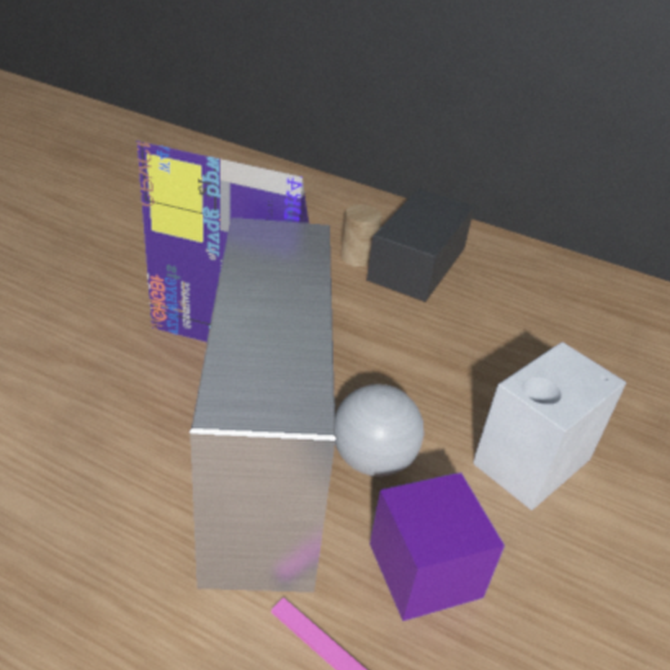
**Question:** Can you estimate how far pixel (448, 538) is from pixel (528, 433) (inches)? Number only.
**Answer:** 4

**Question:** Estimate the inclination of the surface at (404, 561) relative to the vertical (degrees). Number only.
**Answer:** 1

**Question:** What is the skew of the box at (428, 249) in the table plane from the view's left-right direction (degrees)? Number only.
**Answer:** 63

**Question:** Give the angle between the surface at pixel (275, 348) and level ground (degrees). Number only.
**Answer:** 0

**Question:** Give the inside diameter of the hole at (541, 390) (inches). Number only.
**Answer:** 1

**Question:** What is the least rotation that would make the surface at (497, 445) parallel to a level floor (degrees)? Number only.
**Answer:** 90

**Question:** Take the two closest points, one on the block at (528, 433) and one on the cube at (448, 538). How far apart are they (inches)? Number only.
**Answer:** 2

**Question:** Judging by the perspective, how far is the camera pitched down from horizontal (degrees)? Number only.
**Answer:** 39

